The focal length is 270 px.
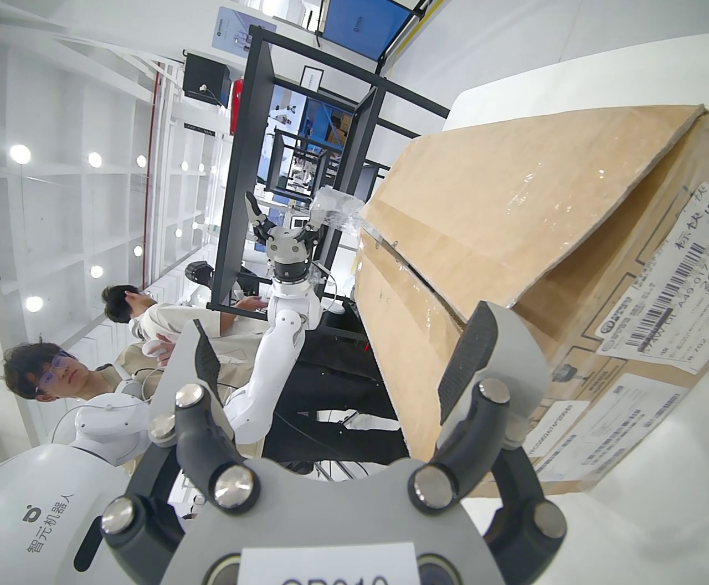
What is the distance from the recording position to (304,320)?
1.850 feet

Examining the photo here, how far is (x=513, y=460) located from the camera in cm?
7.4

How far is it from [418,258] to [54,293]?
17.319 feet

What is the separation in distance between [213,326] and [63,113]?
4.30 m

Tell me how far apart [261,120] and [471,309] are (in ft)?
3.32

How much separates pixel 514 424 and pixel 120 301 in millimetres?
1611

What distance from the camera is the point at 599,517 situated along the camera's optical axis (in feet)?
0.67

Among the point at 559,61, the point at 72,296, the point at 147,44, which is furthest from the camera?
the point at 72,296

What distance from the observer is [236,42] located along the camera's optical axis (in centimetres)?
301.9

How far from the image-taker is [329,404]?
3.329 feet

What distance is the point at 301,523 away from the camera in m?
0.06

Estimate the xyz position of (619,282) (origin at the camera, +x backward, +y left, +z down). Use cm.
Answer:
(-11.2, -12.3, -0.8)

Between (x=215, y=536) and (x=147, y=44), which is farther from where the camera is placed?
(x=147, y=44)

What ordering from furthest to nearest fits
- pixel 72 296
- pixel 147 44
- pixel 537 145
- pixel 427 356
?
pixel 72 296, pixel 147 44, pixel 427 356, pixel 537 145

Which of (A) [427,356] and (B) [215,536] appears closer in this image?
(B) [215,536]

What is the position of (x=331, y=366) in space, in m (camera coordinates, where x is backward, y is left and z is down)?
(-1.124, 0.062, 0.281)

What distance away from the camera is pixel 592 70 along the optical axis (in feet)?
0.90

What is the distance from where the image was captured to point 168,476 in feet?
0.24

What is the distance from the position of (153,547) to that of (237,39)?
15.048 ft

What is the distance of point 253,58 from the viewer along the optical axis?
0.63 meters

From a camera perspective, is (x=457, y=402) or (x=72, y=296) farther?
(x=72, y=296)

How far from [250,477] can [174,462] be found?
0.092 ft

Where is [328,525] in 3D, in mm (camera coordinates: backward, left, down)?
(-60, 4, 51)
